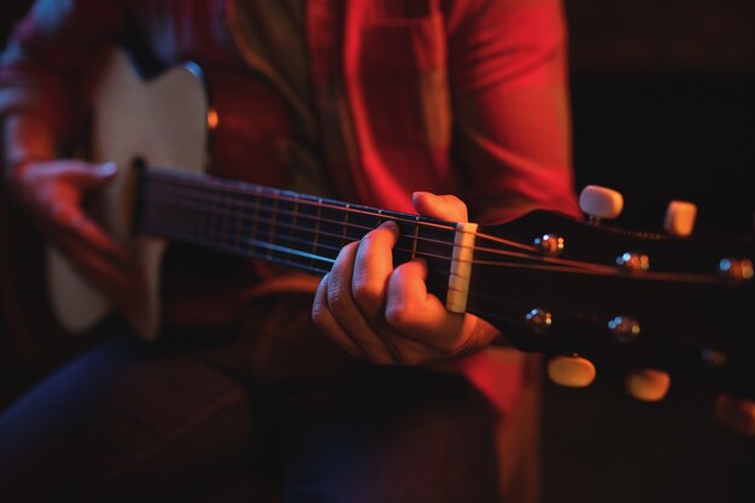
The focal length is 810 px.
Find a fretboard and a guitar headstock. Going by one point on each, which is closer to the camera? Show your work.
Fretboard: pixel (280, 223), depth: about 52.8 cm
Guitar headstock: pixel (621, 291), depth: about 39.9 cm
Compare the depths: 39.9 < 52.8
Closer to the camera: guitar headstock
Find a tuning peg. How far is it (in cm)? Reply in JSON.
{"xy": [648, 384], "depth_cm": 39.8}
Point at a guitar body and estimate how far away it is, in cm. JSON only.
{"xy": [129, 144], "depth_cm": 72.1}
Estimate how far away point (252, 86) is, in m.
0.621
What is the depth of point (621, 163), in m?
0.804
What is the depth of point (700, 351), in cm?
38.4
